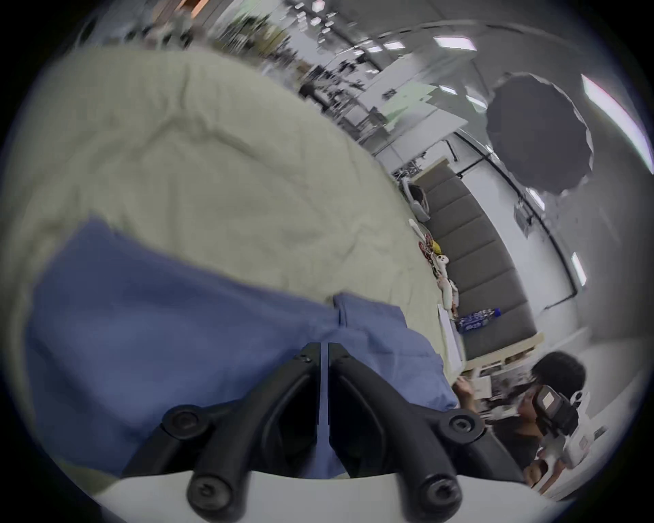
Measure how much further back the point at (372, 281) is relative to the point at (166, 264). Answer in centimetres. 18.4
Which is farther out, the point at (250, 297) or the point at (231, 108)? point at (231, 108)
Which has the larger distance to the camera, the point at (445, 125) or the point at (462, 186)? point at (445, 125)
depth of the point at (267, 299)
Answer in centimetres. 14.2
